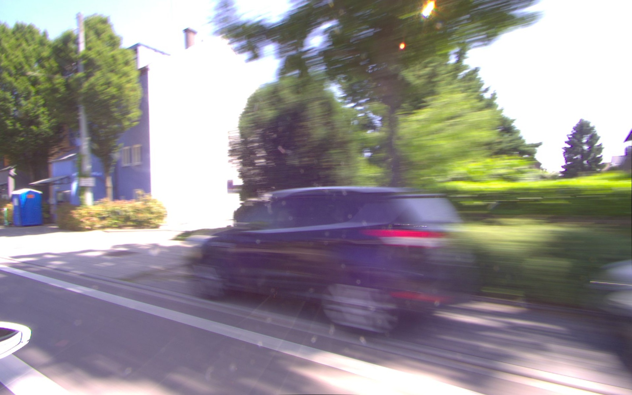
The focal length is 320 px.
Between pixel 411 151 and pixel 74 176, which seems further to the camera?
pixel 74 176

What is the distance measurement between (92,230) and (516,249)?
18.3 meters

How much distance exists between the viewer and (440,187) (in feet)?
31.3

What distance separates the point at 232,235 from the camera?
4911mm

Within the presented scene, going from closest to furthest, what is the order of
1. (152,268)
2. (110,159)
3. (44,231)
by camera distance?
(152,268) < (44,231) < (110,159)

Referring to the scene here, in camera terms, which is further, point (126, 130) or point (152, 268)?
point (126, 130)

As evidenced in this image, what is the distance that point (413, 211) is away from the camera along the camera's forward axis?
3.59m

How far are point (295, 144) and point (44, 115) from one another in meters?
20.4

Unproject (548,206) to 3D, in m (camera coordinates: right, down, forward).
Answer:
(5.88, 0.07, 8.17)

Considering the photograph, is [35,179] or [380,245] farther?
[35,179]

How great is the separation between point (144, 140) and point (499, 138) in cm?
2964

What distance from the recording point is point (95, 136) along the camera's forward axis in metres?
17.6

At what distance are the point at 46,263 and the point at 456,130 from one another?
12.0 meters

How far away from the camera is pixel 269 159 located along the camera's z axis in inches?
475

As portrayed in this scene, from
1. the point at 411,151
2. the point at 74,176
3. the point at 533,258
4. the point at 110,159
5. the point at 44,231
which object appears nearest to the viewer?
the point at 533,258

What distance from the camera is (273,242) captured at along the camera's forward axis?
441cm

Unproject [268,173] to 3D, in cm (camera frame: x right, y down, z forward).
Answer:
(-179, -109, 1216)

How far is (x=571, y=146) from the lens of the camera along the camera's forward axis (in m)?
71.8

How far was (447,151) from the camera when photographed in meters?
9.30

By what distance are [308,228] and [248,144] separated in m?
8.35

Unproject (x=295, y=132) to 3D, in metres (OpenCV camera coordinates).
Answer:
(-0.75, -2.43, 11.46)

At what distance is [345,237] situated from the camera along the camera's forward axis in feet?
12.6

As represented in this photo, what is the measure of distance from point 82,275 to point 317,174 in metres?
8.25
